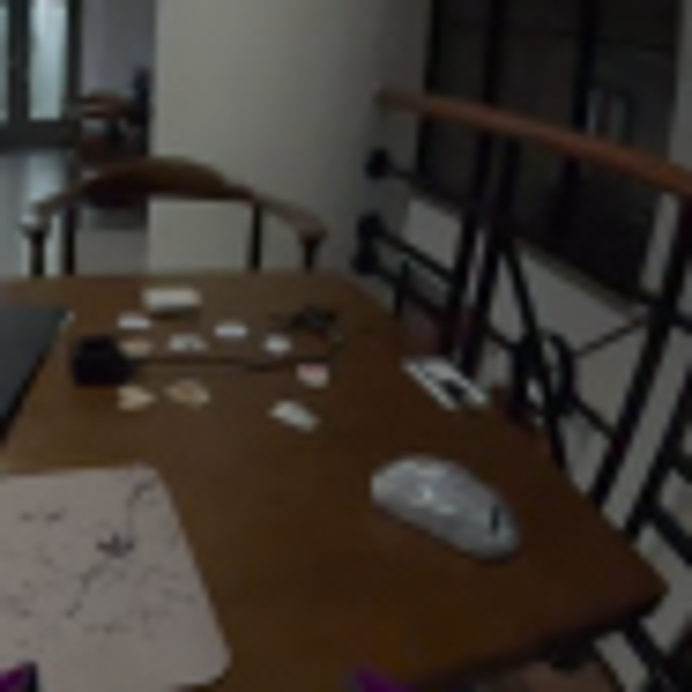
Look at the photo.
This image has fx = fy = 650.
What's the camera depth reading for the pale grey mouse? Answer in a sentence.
In camera coordinates, the pale grey mouse has a depth of 47.6 centimeters.
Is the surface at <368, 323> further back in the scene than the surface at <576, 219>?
no
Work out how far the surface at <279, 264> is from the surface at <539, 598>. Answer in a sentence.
A straight line from the surface at <279, 264> to the surface at <539, 598> would be 160.0 centimeters long.
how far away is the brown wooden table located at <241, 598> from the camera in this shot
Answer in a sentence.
Relative to the camera, the brown wooden table located at <241, 598> sits at a depth of 38.3 centimeters.
